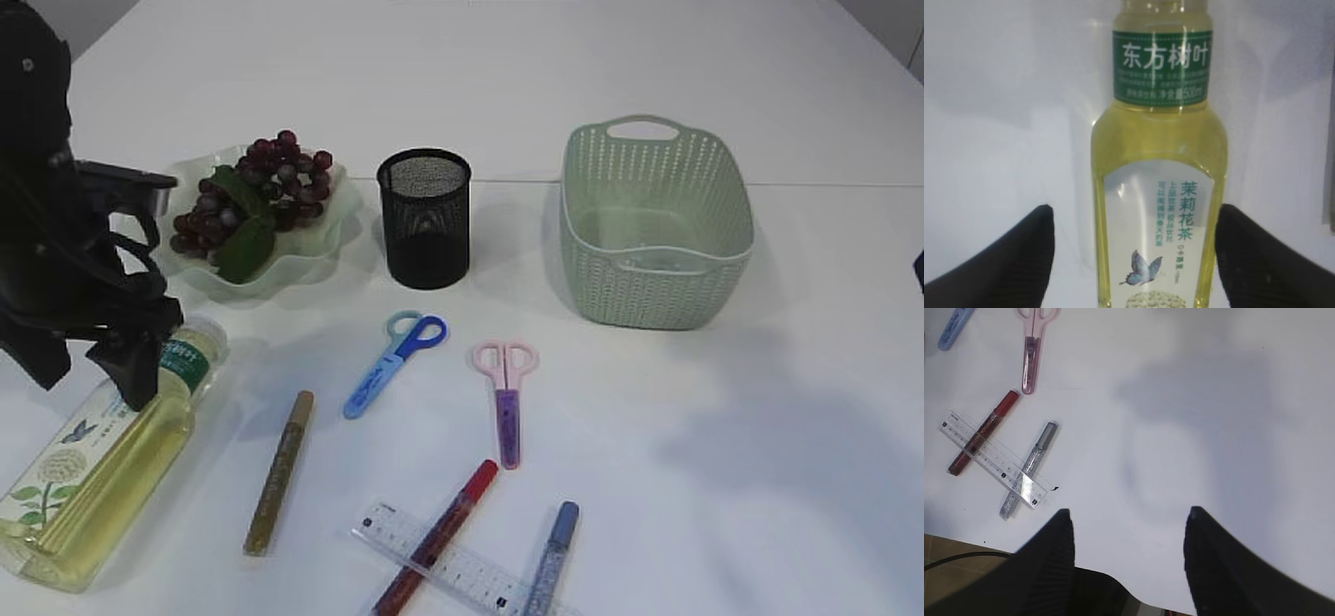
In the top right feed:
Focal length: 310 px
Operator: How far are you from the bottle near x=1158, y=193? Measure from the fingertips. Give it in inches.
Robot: The bottle near x=1158, y=193 is 0.6 inches away.
